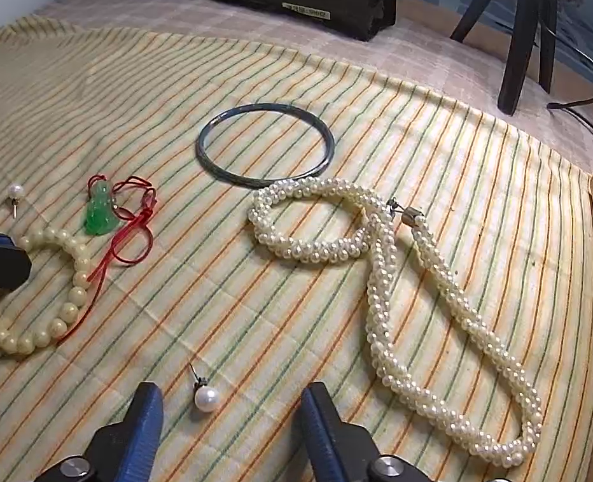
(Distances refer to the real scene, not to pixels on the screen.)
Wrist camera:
Point <143, 447> from point <141, 242>, distance? A rough figure will do. Say it as you would aloud.
nine centimetres
Which is closer to the camera if you compare point <474, 169> and point <141, 242>?
point <141, 242>
does the camera sit more than 12 centimetres from point <377, 188>
yes
Please report the distance between the lens and point <189, 354>. A rough figure will do. Say it as you would aloud.
thirteen centimetres
How far from point <111, 314> is point <189, 354>? A rough figure will do. Say it as you would aloud.
four centimetres
